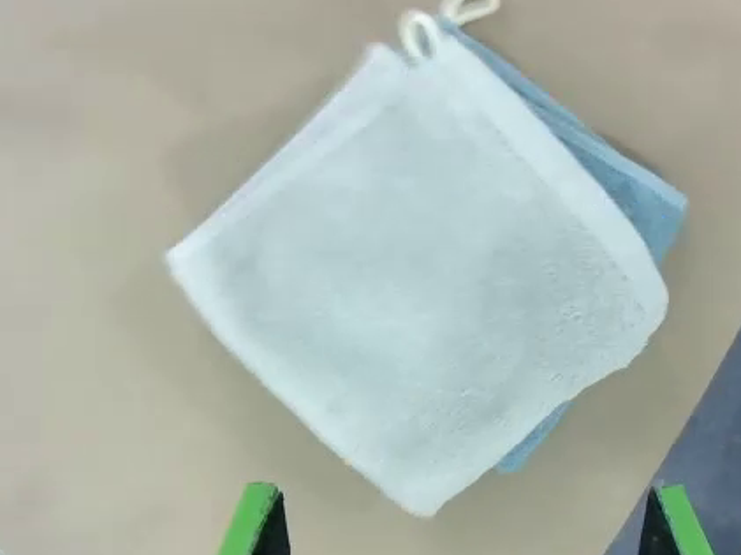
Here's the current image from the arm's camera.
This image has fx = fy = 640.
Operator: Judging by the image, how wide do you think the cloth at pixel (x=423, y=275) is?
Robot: 0.181m
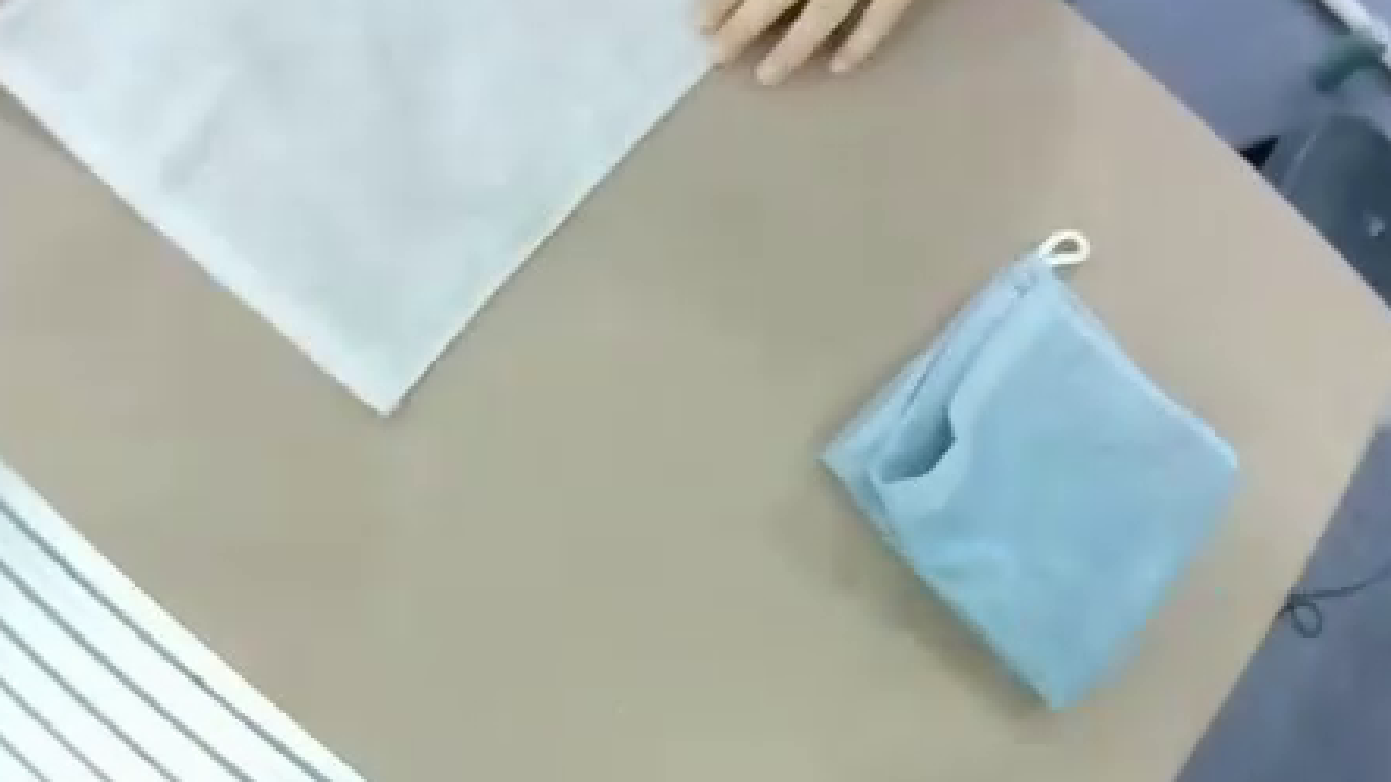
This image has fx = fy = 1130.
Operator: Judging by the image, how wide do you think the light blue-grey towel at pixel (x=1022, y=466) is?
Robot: 0.182m
